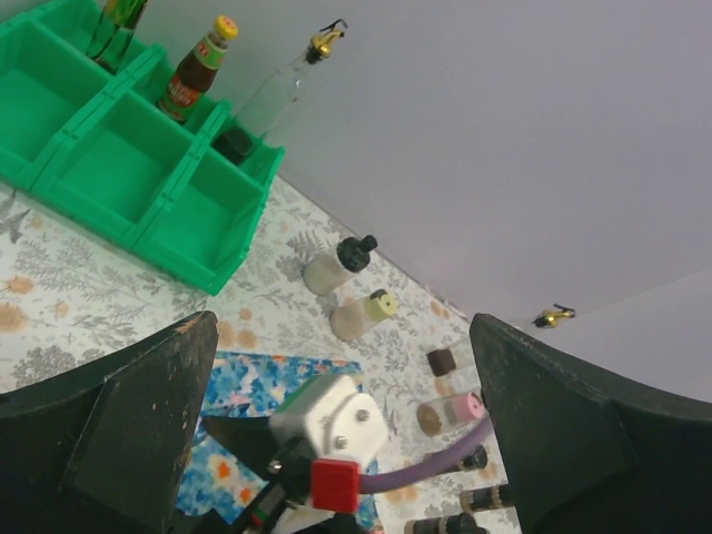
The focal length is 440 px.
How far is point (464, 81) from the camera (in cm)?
70.8
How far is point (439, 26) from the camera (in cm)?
65.2
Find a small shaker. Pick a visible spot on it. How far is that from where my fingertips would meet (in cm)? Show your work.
Where the fingertips would meet: at (343, 323), depth ≈ 14.9 cm
Small shaker: at (352, 319), depth ≈ 73.0 cm
Ahead = object depth − fingertip depth = 73.0 − 14.9 = 58.1 cm
Right of the fingertips ≈ 0.9 cm
Down from the fingertips ≈ 6.3 cm
Distance = √(ahead² + right² + down²) = √(58.1² + 0.9² + 6.3²) = 58.4 cm
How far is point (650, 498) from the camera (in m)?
0.063
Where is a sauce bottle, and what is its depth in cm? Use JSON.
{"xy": [194, 77], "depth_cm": 63.9}
